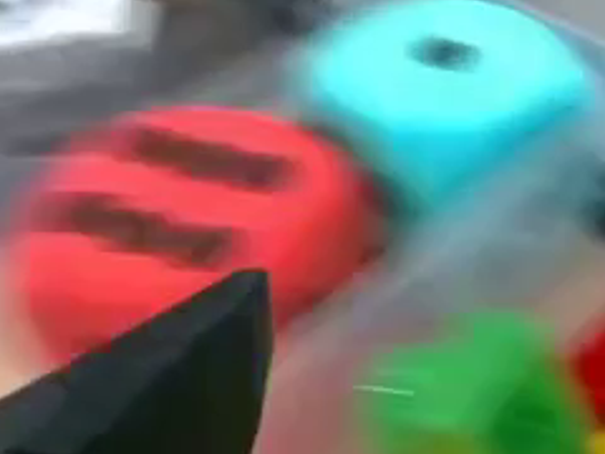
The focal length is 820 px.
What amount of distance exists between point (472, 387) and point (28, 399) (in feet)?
0.331

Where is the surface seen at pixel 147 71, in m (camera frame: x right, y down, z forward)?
(-0.059, -0.062, 0.341)

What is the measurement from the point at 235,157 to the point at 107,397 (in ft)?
0.525

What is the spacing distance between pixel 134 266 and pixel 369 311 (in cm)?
5.7

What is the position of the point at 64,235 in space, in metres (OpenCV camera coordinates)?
(-0.057, 0.002, 0.221)

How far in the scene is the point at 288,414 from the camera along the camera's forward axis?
21.2 cm

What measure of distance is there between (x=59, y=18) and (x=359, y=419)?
20.5 cm

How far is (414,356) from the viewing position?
0.569ft

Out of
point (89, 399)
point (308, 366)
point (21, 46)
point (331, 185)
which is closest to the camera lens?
point (89, 399)

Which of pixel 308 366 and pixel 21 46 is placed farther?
pixel 21 46

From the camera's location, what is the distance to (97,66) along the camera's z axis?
13.53 inches

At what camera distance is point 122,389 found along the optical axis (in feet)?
0.255

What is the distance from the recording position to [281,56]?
1.142ft

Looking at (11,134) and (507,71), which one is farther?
(11,134)

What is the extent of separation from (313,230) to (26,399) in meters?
0.145

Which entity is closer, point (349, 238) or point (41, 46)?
point (349, 238)

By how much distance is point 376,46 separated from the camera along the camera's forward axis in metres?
0.260

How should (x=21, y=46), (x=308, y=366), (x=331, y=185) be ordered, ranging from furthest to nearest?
1. (x=21, y=46)
2. (x=331, y=185)
3. (x=308, y=366)

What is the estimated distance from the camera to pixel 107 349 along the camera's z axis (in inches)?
3.46

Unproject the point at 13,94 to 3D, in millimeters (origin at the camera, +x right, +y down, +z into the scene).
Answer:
(-106, -51, 335)

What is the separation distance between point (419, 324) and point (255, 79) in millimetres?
137

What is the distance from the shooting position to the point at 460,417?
15.5 centimetres

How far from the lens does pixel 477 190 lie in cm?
23.1
